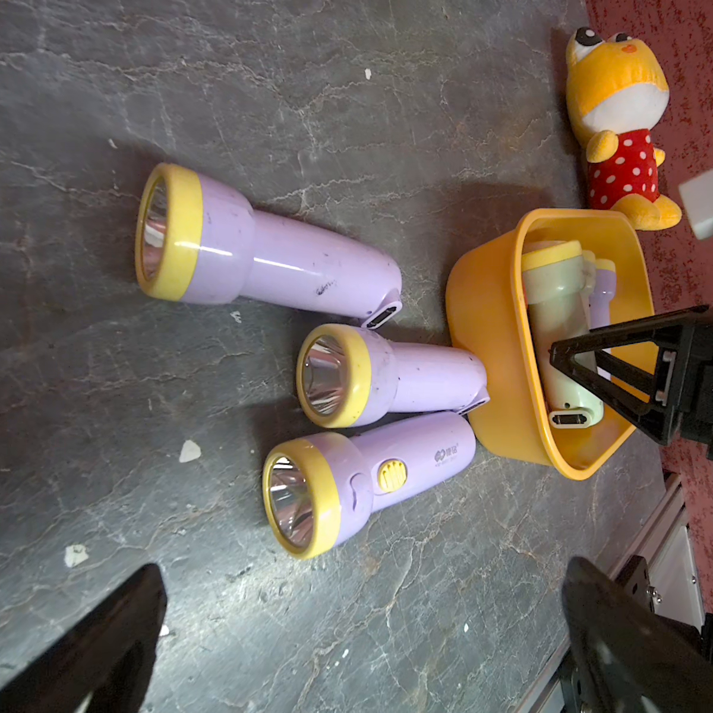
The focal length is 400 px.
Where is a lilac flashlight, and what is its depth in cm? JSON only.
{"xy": [330, 476], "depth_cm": 15.9}
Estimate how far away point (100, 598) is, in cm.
14.4
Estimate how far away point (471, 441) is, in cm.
22.9
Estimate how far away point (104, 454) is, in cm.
14.9
